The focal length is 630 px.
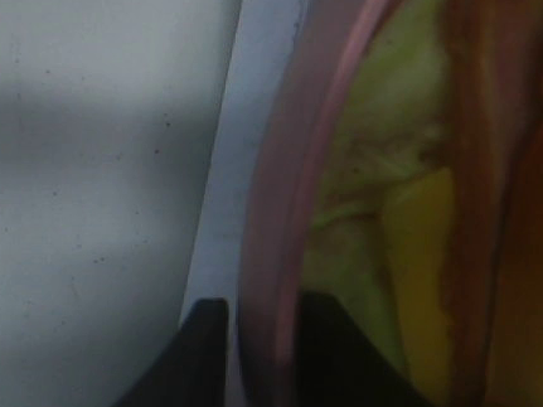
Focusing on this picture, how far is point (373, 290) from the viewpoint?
0.386ft

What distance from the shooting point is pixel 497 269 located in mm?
121

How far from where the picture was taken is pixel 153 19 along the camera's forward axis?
169 millimetres

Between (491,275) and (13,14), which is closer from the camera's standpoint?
(491,275)

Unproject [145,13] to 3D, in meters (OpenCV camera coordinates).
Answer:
(-0.034, -0.051, 0.167)

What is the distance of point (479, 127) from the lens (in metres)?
0.11

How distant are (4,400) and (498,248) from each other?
138mm

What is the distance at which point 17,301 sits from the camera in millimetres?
171

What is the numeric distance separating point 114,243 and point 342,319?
9.5cm

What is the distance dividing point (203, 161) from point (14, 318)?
0.223 ft

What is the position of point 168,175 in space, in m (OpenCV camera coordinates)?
(-0.030, -0.008, 0.184)

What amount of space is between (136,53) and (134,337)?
85mm

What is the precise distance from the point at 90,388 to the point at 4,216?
0.198ft

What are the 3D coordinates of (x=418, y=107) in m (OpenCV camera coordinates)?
(0.026, -0.017, 0.113)

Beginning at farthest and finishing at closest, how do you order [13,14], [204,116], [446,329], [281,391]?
[204,116] > [13,14] > [446,329] > [281,391]

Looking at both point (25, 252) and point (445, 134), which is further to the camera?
point (25, 252)

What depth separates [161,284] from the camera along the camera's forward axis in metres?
0.19

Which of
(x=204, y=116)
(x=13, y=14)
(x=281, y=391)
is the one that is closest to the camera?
(x=281, y=391)

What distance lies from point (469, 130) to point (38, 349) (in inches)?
5.17

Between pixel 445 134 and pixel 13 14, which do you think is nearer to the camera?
pixel 445 134

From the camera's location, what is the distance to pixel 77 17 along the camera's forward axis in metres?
0.16

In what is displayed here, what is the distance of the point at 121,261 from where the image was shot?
0.18 meters

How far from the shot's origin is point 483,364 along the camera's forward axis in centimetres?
12.3
